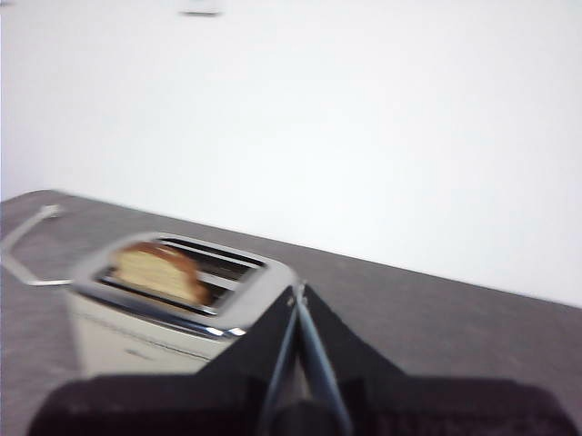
[request] depth from camera for the spot at [198, 281]
1) 68.7 inches
2) 34.2 inches
3) 17.0 inches
4) 8.5 inches
[reply] 3
[request] Estimate the real-world distance between the spot at [377, 153] and the toaster at [155, 269].
1) 27.1 inches
2) 55.5 inches
3) 19.0 inches
4) 38.8 inches
[reply] 3
[request] Let me know the depth of the spot at [165, 152].
1) 66.1 inches
2) 20.4 inches
3) 36.7 inches
[reply] 3
[request] If you stretched a string from the spot at [4, 74] straight to the spot at [198, 281], how long would it be?
1) 36.2 inches
2) 17.4 inches
3) 25.1 inches
[reply] 1
[request] Distance between the spot at [294, 83] and the spot at [165, 152] please
1) 6.8 inches
2) 13.8 inches
[reply] 2
[request] How distant is the spot at [184, 107] from the spot at [114, 191]?
1) 37.9 inches
2) 12.6 inches
3) 26.3 inches
4) 18.2 inches
[reply] 2
[request] Of the two, the toaster at [155, 269] and the spot at [184, 107], which is closest to the camera?
1) the spot at [184, 107]
2) the toaster at [155, 269]
[reply] 2
[request] How far from the camera would you say the spot at [377, 153] is?
1) 100.9 inches
2) 30.1 inches
3) 16.4 inches
4) 55.1 inches
[reply] 2
